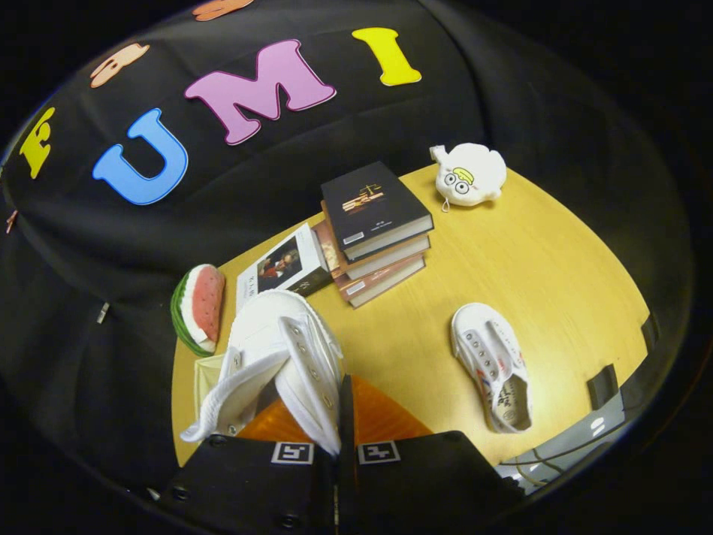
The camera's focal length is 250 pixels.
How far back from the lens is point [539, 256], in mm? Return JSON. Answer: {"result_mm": 371}
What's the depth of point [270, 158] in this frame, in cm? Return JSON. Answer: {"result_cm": 61.0}
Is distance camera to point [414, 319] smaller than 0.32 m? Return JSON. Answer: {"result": false}
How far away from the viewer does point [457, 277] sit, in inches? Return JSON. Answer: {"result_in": 16.6}
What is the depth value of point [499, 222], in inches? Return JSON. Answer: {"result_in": 17.9}
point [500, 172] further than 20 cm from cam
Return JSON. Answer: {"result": true}
